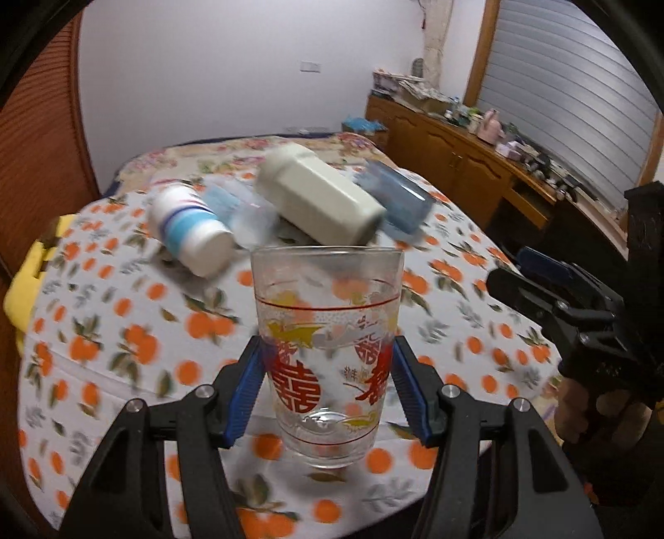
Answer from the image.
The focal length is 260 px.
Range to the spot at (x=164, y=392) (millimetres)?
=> The spot at (x=164, y=392) sits about 147 mm away.
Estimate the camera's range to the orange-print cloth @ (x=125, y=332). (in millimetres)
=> Depth: 169 mm.
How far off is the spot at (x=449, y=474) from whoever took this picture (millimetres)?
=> Approximately 42 mm.
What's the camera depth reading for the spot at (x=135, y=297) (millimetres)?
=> Around 195 mm.
